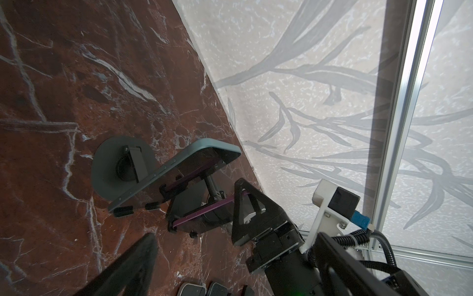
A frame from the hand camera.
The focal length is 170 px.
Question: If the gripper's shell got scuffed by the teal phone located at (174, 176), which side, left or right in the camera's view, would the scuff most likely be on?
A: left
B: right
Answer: A: left

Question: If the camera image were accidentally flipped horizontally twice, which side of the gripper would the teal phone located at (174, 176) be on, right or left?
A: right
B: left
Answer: B: left

